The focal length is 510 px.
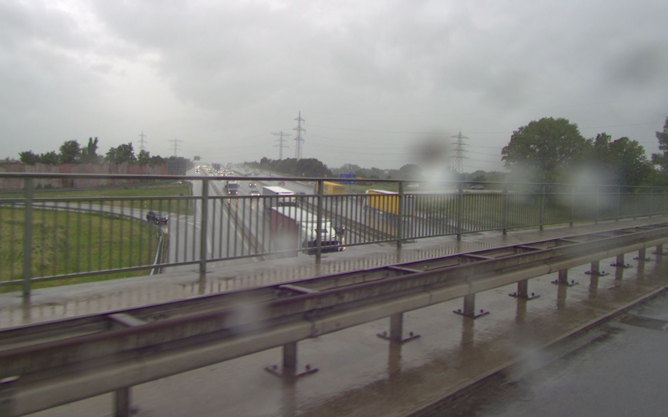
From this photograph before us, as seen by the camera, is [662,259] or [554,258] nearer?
[554,258]

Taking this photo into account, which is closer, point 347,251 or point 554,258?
point 554,258

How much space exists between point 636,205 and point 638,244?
15.0 metres

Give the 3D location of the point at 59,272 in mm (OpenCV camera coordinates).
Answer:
(-20102, 4565, 35521)

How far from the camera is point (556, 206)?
53.5ft

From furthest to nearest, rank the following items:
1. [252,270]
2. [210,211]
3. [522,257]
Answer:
[252,270], [210,211], [522,257]

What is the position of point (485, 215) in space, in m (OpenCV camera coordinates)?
(3.68, 0.15, 13.12)

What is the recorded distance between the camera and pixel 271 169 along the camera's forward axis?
320 inches

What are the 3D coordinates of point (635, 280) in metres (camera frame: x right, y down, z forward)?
(4.34, 0.99, 8.11)

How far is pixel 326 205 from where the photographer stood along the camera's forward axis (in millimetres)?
8925

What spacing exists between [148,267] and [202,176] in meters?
34.1

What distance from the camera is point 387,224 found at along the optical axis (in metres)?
10.2

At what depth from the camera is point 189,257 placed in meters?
6.90

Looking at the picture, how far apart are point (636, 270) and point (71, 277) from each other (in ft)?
112

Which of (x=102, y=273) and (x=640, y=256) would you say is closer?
(x=640, y=256)

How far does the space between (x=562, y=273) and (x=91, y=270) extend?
3599 cm

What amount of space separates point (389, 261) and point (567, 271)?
8.21 ft

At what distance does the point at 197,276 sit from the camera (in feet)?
118

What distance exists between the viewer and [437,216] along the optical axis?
11525 millimetres

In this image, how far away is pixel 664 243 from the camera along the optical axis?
11.8m

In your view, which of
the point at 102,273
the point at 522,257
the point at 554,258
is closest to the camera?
the point at 522,257

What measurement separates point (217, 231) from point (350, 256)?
99.4 inches

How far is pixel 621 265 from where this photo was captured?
31.0 ft
